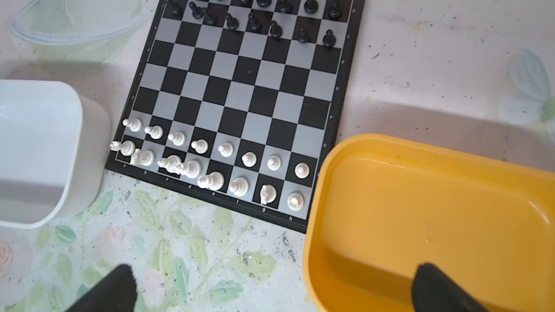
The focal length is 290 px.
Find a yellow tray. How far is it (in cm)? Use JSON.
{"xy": [527, 237], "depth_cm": 28.8}
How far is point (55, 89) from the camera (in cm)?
36.7
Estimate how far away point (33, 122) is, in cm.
42.8
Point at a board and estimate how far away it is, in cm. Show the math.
Location: (241, 87)
Edge pixels: (143, 49), (340, 113)
Span in the image = sqrt((340 - 143)^2 + (113 - 49)^2) = 207 px
Actual span: about 28.2 cm
Depth = focal length * actual span / span in the image = 290 * 28.2 / 207 = 39.5 cm
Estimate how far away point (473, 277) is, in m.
0.290
